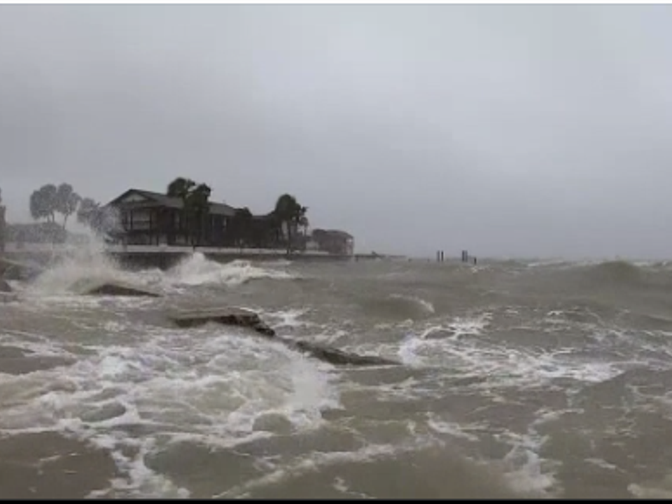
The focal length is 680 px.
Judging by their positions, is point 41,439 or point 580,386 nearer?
point 41,439

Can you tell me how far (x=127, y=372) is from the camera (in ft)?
31.6

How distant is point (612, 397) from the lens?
29.7 feet

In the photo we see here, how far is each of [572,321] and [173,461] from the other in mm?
12851

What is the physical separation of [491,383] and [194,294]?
16.1 meters

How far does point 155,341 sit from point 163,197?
58935mm

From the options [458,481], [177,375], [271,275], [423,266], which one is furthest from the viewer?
[423,266]

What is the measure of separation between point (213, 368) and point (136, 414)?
94.0 inches

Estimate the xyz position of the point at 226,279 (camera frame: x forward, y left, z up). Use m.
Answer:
(32.08, 5.14, -1.30)

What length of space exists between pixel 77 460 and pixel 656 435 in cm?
597

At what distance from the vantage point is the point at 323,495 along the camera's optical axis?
5.48 metres

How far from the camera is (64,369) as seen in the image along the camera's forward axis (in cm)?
964

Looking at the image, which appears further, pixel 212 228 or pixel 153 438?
pixel 212 228

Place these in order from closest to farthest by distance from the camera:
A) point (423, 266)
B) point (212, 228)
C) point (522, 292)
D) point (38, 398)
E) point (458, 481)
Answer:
point (458, 481), point (38, 398), point (522, 292), point (423, 266), point (212, 228)

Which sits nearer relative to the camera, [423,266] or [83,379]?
[83,379]

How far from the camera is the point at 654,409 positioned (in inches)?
334

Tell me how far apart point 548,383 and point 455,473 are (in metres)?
4.45

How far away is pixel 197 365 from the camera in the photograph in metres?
10.2

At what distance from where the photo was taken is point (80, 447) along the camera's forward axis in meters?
6.50

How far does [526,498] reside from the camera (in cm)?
529

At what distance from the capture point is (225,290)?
26.4m

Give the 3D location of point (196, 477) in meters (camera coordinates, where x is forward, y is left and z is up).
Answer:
(5.77, 1.18, -1.90)

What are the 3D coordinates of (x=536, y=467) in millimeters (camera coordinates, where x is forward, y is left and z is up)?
(6179, -1858, -1994)
